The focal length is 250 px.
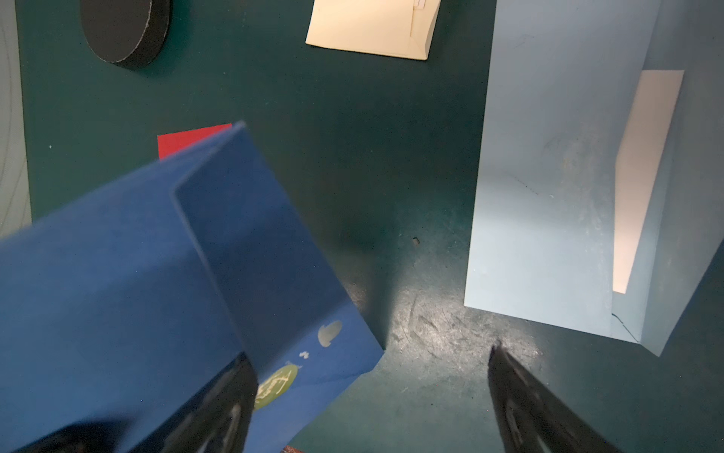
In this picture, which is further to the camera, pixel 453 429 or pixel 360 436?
pixel 360 436

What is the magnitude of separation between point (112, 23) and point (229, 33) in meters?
0.146

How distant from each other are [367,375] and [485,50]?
0.265m

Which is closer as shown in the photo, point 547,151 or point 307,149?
point 547,151

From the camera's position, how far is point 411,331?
8.47 inches

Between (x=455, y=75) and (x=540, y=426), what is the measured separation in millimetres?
198

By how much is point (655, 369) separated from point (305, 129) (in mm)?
306

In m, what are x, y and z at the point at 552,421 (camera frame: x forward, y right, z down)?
(0.065, 0.047, 0.047)

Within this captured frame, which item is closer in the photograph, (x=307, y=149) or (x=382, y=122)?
(x=382, y=122)

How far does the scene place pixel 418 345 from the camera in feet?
0.703

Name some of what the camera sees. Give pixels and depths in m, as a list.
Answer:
- gold seal [278,386]: 0.121 m
- light blue envelope [548,177]: 0.176 m

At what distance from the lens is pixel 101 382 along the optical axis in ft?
0.228

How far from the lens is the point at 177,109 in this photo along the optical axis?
281 millimetres

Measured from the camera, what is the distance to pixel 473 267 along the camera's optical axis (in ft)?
0.643

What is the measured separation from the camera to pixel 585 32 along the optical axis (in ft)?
0.538

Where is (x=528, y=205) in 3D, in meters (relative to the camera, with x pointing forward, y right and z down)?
(0.181, 0.115, -0.011)

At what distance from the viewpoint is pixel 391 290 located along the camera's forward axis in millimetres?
218

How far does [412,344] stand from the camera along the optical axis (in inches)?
8.51
